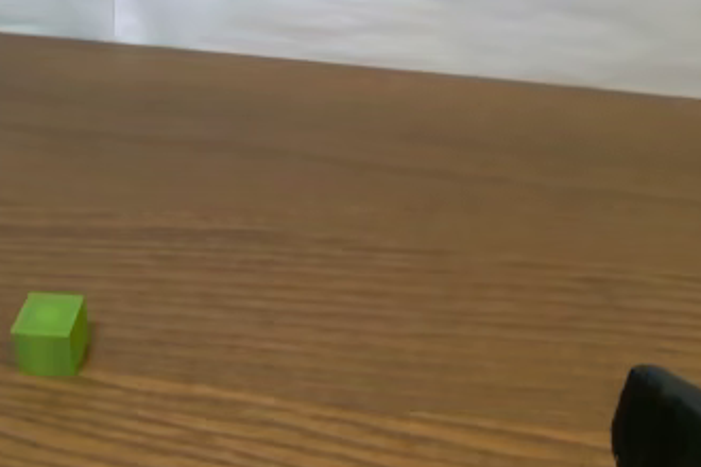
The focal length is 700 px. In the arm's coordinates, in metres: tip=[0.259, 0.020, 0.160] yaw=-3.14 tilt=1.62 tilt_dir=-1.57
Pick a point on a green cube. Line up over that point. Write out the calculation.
Green cube: pixel (52, 336)
Going straight down, the gripper lands: below the image
Gap right in the image ≈ -0.102 m
Gap up in the image ≈ 0.150 m
Image right, in the arm's axes = (cos(yaw), sin(yaw)) = (cos(-3.14), sin(-3.14)) = (-1.000, -0.002)
Image up, in the arm's axes = (-sin(yaw), cos(yaw)) = (0.002, -1.000)
Move = gap right * image right + gap up * image up = -0.102 * (-1.000, -0.002) + 0.150 * (0.002, -1.000) = (0.102, -0.150) m
Goal = tip + move = (0.259, 0.020) + (0.102, -0.150) = (0.361, -0.130) m
Distance to move = sqrt(0.102^2 + (-0.150)^2) = 0.181 m
Lined up already (within 0.02 m)? 0.181 >= 0.02, so no
